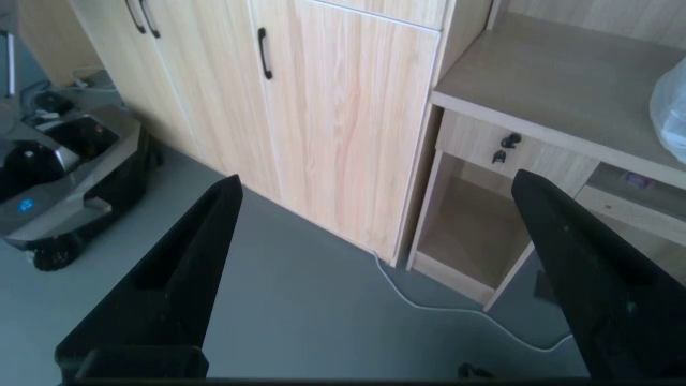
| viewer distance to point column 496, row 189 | 122.6 cm. |
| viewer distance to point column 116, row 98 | 170.3 cm. |
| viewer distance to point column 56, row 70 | 170.0 cm. |
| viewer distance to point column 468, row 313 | 110.3 cm. |
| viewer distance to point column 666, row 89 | 61.1 cm. |
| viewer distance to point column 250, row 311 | 109.7 cm. |
